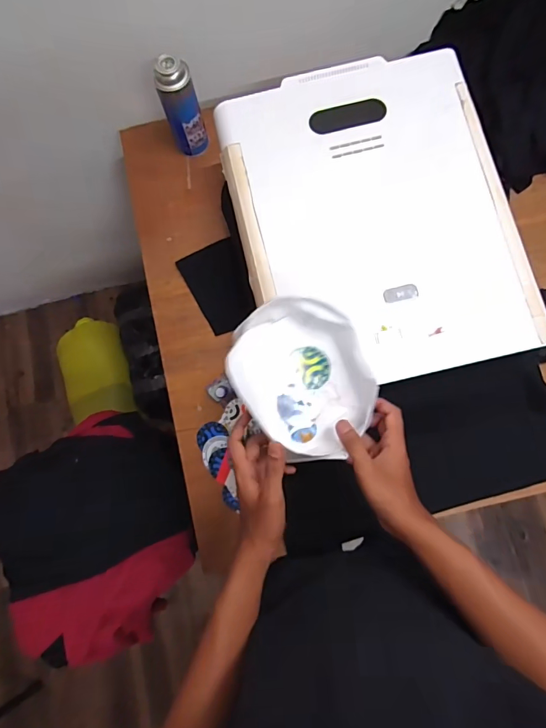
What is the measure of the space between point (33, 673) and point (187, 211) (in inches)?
65.24

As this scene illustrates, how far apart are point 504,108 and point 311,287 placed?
0.51m

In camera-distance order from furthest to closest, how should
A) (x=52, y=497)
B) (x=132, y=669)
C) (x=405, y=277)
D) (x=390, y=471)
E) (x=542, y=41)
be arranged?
1. (x=132, y=669)
2. (x=52, y=497)
3. (x=542, y=41)
4. (x=405, y=277)
5. (x=390, y=471)

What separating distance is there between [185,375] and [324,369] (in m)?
0.31

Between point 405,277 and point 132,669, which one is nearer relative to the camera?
point 405,277

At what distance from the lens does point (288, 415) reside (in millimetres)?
518

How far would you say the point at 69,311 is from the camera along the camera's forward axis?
5.399 ft

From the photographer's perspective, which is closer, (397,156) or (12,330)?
(397,156)

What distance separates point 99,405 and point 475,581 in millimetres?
1279

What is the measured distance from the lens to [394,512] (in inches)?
16.87

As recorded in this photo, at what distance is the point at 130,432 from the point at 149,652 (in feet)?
2.81

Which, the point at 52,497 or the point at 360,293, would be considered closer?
the point at 360,293

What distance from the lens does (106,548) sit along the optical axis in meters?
0.88

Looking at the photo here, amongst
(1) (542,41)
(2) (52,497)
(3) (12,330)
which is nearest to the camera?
(1) (542,41)

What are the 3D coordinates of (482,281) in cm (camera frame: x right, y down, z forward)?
(30.2, -11.9, 58.3)

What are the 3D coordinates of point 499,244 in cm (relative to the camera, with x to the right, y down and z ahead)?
(33.5, -17.7, 59.5)

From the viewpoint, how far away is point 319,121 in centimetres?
63.5

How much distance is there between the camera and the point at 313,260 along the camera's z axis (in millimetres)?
607

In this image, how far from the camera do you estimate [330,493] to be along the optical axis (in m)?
0.74

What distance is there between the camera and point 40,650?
827 millimetres

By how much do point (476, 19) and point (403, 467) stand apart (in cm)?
87.1

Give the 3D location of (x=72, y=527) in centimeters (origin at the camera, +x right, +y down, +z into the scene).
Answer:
(-43.9, 35.9, 88.3)

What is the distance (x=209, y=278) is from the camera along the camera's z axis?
805 millimetres
